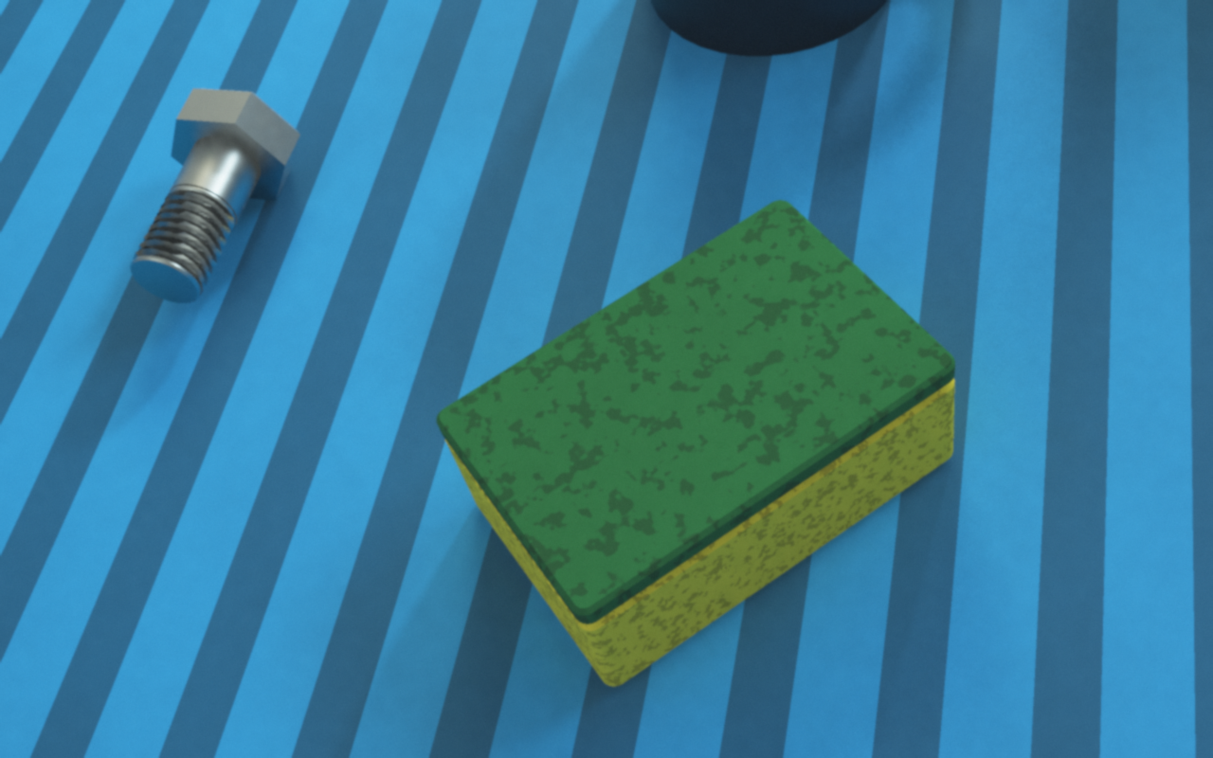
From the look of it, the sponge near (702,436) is 311 millimetres from the camera.
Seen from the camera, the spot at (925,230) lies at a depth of 379 millimetres.
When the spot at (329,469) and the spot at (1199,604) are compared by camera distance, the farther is the spot at (329,469).
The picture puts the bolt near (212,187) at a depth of 400 millimetres.
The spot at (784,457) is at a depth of 305 millimetres.
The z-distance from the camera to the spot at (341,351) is 390 millimetres.
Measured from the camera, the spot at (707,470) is 306 millimetres away.
